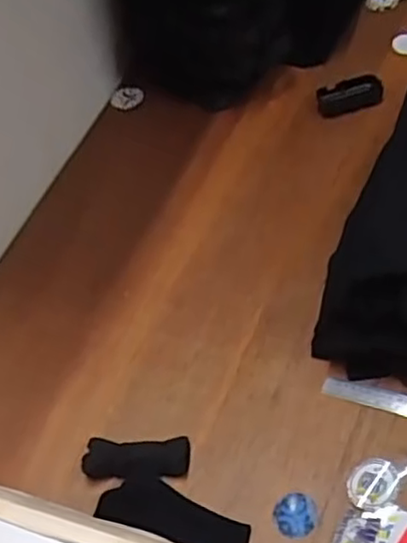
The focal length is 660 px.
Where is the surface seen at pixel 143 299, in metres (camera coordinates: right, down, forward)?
(-0.082, 0.043, 0.981)

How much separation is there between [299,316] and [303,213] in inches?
9.21

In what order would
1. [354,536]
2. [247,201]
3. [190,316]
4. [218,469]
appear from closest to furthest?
[354,536], [218,469], [190,316], [247,201]

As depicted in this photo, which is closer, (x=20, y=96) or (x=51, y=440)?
(x=51, y=440)

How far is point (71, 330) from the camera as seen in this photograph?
944mm

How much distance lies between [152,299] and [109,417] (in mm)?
203

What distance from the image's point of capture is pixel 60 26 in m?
1.20

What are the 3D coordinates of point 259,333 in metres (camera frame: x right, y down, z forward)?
(0.078, 0.086, 0.917)

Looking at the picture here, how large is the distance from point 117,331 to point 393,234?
0.44 meters

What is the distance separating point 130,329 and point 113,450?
0.19m

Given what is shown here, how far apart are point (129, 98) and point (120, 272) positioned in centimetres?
40.9

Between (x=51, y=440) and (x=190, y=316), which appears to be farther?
(x=190, y=316)

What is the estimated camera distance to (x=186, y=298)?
97.4 cm

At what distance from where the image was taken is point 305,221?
109.0 cm

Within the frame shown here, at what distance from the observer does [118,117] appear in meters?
1.27

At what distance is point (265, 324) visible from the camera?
36.43 inches

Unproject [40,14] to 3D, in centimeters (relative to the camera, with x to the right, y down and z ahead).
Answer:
(-24.0, -38.4, 116.8)

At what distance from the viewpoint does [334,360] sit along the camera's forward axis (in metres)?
0.86

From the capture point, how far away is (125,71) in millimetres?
1318

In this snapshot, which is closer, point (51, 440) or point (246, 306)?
point (51, 440)

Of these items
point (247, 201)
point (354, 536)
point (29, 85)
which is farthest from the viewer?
point (29, 85)

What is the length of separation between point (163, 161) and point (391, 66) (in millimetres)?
431

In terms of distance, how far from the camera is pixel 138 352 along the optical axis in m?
0.92
